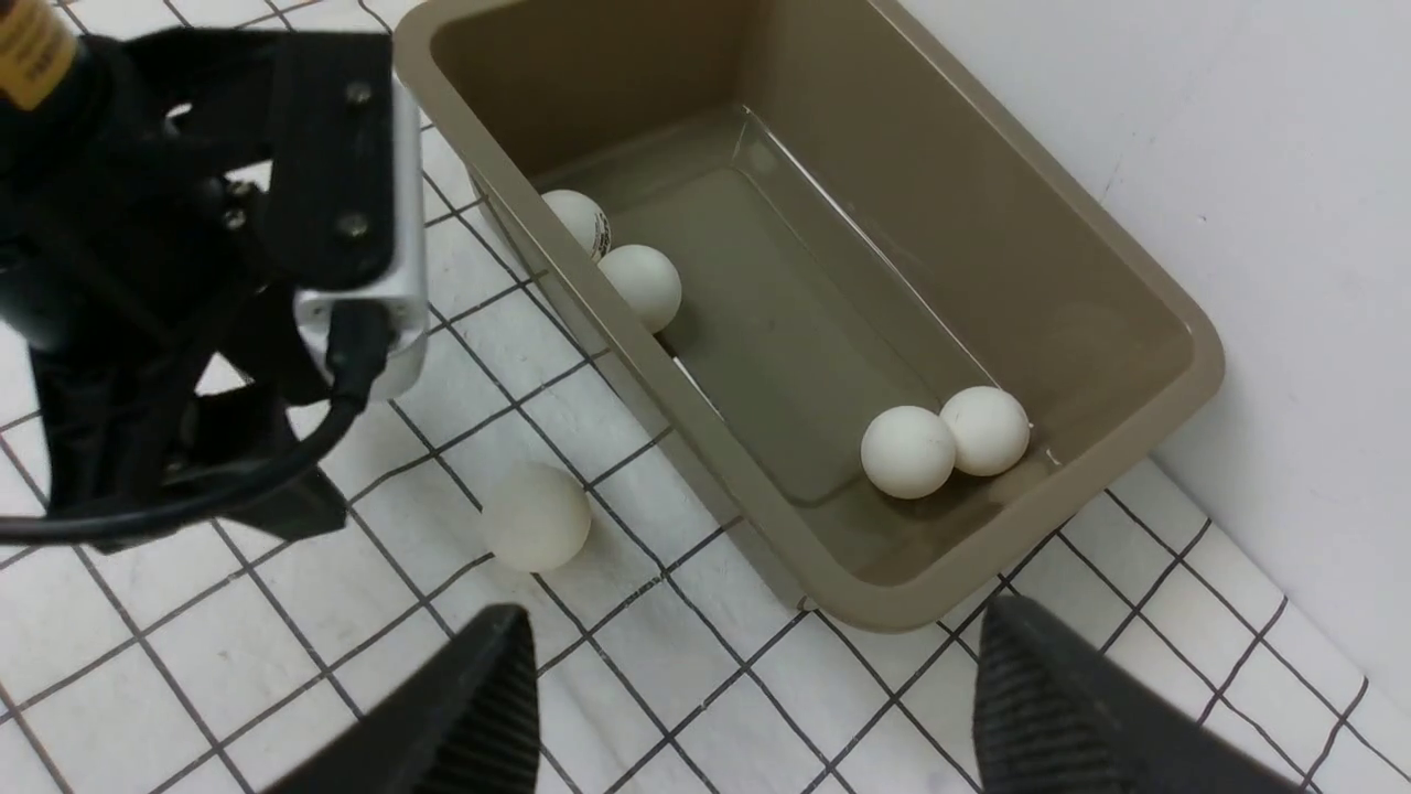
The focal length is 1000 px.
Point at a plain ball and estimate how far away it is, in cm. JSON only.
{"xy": [908, 444], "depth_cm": 41.4}
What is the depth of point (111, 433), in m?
0.224
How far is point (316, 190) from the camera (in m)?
0.215
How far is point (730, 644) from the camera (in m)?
0.390
